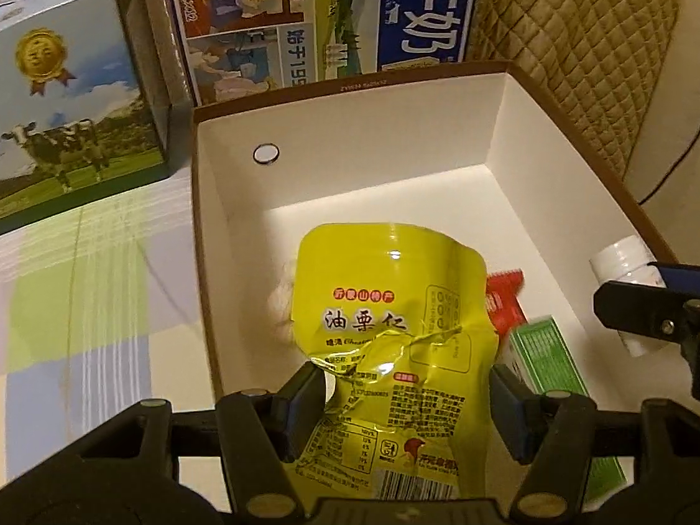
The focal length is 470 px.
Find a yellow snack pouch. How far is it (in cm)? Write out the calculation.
Pixel: (390, 313)
Edge pixels: (317, 364), (490, 367)
Size in pixels = sqrt((490 - 317)**2 + (367 - 364)**2) = 173 px
Real size ~ 5.6 cm
Distance from the camera = focal length * real size / size in pixels = 470 * 5.6 / 173 = 15.2 cm
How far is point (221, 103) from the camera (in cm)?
28.1
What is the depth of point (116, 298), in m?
0.320
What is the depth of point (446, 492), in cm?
12.9
